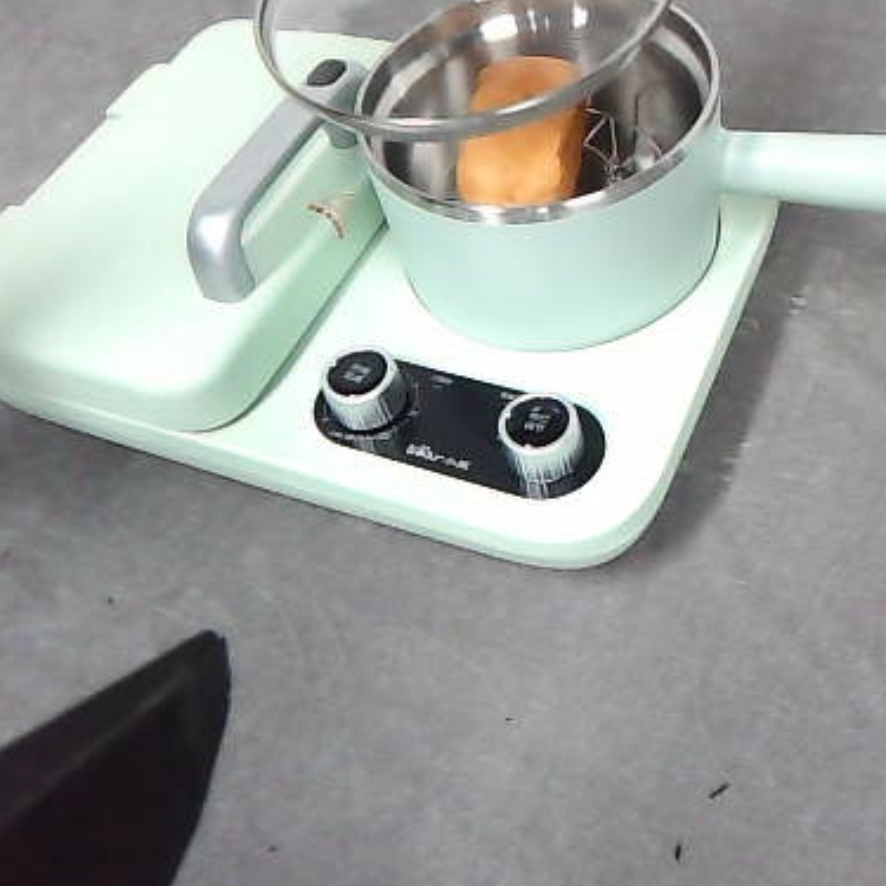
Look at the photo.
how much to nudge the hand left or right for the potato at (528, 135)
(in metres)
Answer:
Left: 0.015 metres
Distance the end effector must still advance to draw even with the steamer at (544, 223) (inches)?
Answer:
~12.1 inches
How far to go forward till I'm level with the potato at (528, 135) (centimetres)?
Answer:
~35.2 centimetres
